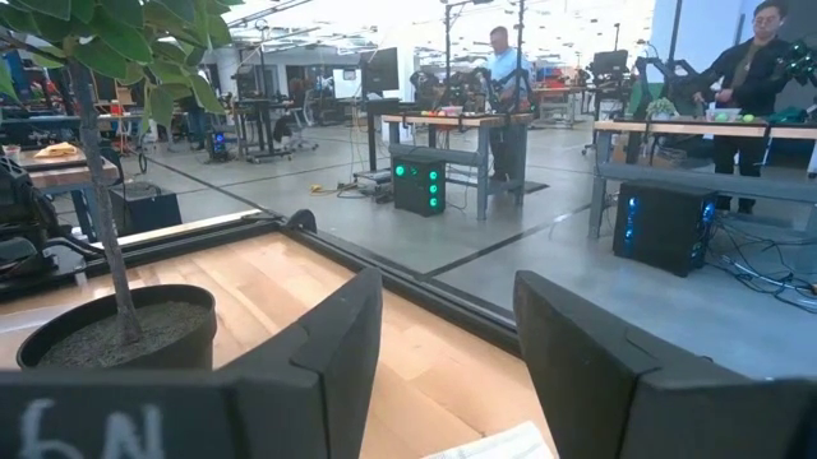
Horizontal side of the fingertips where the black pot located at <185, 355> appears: left
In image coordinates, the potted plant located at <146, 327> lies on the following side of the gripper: left.
